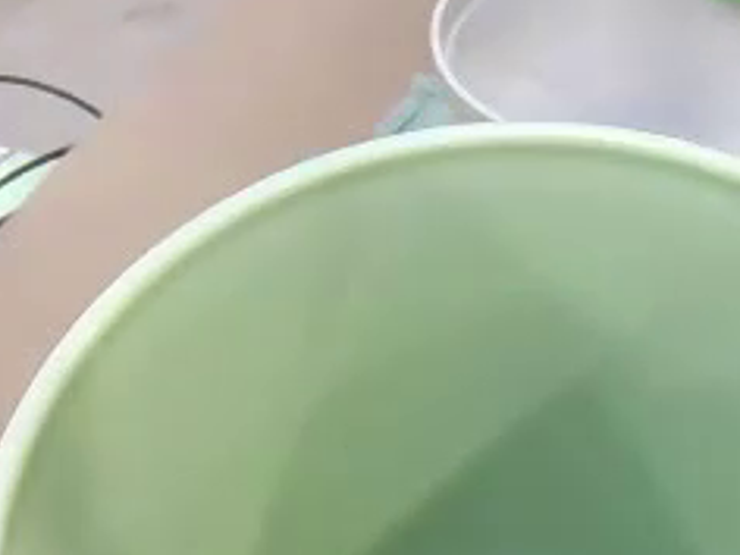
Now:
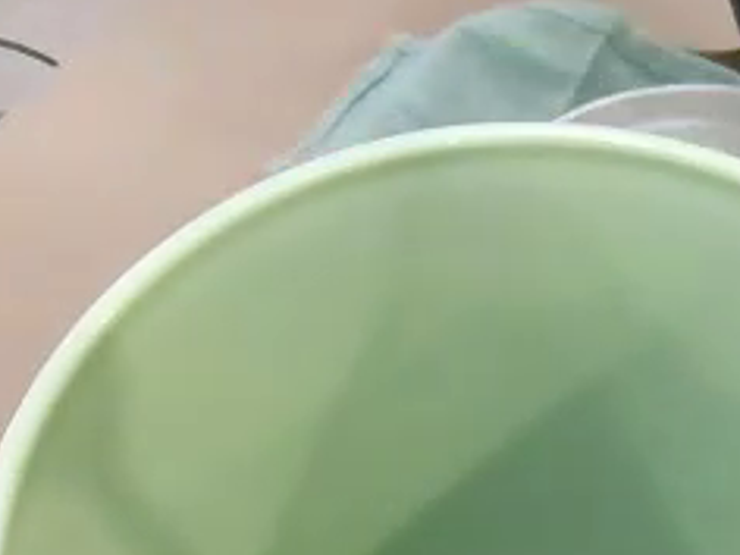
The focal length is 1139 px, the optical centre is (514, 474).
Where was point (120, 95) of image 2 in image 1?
[169, 139]
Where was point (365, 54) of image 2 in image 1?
[391, 95]
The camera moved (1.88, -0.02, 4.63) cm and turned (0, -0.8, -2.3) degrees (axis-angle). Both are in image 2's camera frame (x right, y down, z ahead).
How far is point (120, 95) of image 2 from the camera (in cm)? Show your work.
In image 1: (169, 139)
Lens distortion: too large to triangulate
Depth ~ 40.6 cm
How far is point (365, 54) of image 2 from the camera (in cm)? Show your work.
In image 1: (391, 95)
Lens distortion: too large to triangulate
Depth ~ 42.4 cm
